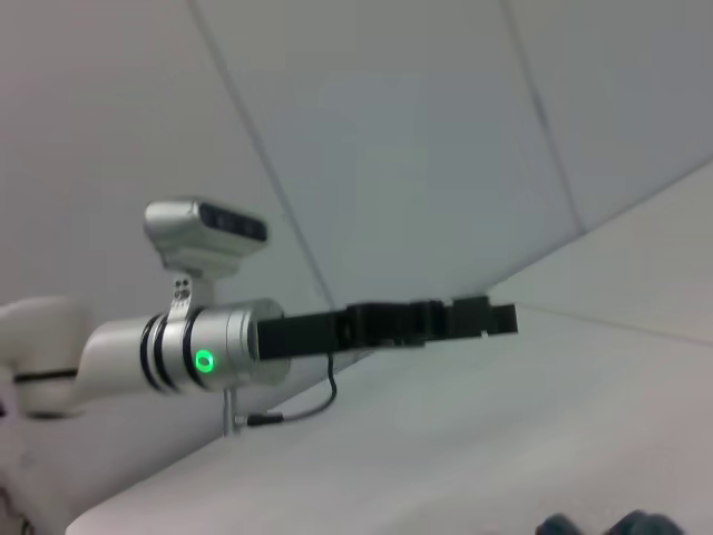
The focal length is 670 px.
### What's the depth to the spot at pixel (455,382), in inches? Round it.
28

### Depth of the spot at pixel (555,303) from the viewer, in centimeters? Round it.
80

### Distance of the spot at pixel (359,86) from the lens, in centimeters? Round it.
85

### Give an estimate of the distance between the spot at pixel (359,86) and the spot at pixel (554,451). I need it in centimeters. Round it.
51

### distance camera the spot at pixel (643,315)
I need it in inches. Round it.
27

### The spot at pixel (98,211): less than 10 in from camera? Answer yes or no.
no

